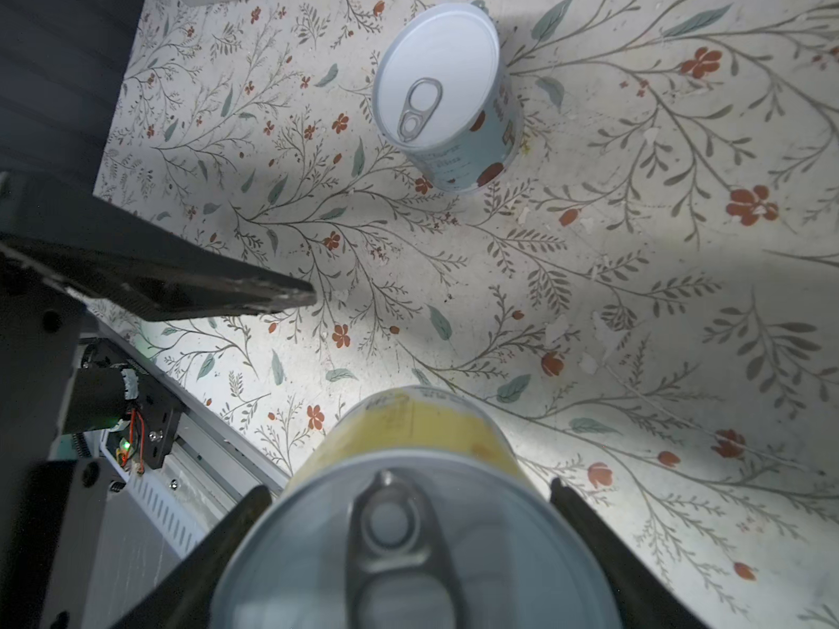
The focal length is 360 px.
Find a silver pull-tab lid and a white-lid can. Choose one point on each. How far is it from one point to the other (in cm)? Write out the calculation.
Silver pull-tab lid: pixel (413, 118), depth ≈ 19.4 cm
White-lid can: pixel (448, 113), depth ≈ 18.4 cm
Gap in the image plane ≈ 1.9 cm
Depth gap = 19.4 - 18.4 = 1.0 cm
Total distance = √(gap in the image plane² + depth gap²) = √(1.9² + 1.0²) = 2.1 cm
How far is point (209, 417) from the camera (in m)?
0.34
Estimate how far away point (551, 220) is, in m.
0.21
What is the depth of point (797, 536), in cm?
14.8
